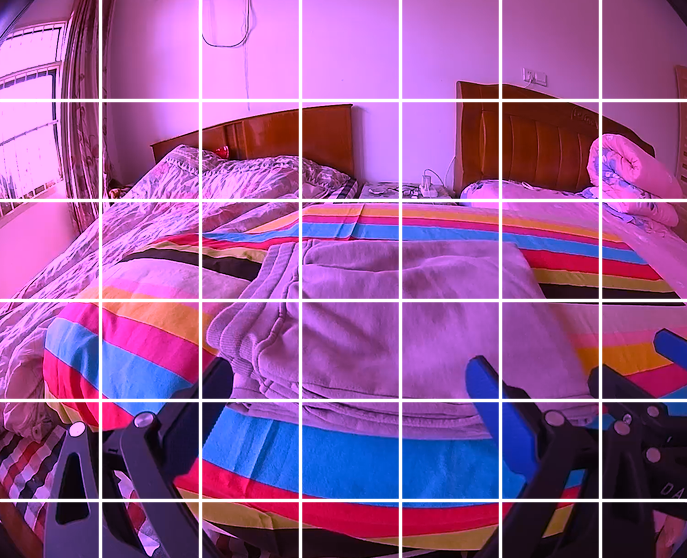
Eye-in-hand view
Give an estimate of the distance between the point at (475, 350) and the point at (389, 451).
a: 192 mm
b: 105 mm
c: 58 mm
b
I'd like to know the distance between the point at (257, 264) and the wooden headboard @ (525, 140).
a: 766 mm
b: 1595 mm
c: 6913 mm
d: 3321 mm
b
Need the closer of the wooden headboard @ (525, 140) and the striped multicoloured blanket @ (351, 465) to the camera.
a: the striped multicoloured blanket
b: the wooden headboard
a
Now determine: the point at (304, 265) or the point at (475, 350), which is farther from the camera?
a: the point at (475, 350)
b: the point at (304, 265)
b
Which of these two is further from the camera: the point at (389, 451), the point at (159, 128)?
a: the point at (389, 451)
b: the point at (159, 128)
b
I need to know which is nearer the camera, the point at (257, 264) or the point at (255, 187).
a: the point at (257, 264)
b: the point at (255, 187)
a
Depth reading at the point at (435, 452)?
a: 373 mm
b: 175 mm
b
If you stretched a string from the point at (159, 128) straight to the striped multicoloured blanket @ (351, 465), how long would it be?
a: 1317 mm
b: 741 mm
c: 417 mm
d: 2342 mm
d
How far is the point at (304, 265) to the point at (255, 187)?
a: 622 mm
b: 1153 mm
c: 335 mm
b
